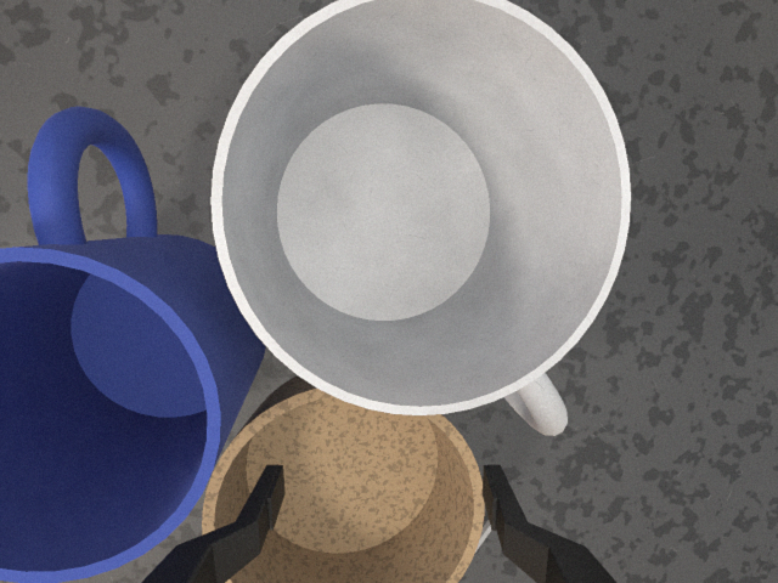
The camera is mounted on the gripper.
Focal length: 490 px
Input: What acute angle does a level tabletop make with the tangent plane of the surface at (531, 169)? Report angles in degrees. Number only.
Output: 88
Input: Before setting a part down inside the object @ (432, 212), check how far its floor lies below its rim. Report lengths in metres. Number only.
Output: 0.087
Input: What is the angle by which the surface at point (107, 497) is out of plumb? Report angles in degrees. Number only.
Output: 0
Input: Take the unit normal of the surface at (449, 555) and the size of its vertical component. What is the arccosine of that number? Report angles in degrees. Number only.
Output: 84
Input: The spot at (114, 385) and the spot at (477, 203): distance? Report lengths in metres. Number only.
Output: 0.165
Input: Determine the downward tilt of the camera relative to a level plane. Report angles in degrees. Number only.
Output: 79
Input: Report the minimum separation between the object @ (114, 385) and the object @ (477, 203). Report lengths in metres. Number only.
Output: 0.012
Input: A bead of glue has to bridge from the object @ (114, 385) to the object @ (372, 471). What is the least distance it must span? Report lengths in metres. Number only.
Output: 0.004
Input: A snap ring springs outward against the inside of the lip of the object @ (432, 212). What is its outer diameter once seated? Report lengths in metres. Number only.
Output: 0.094
